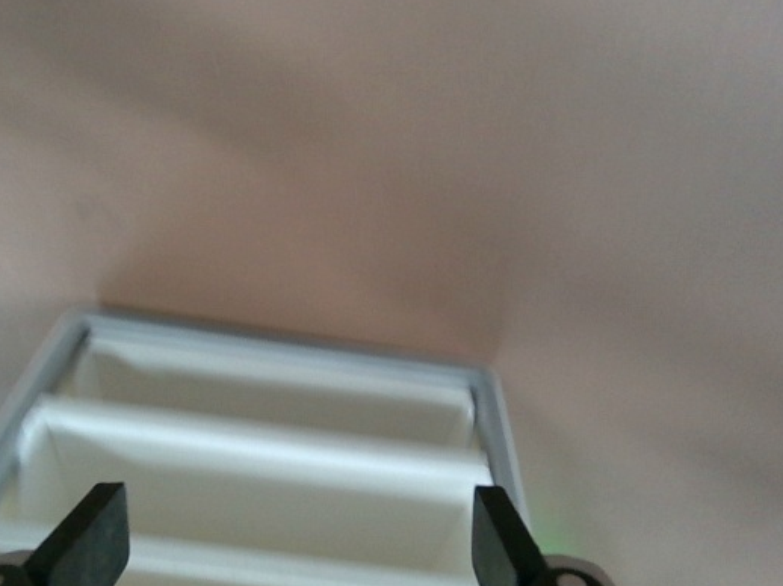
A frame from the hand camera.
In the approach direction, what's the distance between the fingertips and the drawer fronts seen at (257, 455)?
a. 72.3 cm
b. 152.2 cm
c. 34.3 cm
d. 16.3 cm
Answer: d. 16.3 cm
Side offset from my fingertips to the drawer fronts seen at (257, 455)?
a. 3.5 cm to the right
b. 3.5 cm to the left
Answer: b. 3.5 cm to the left
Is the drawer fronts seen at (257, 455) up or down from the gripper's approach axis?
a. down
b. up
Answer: a. down
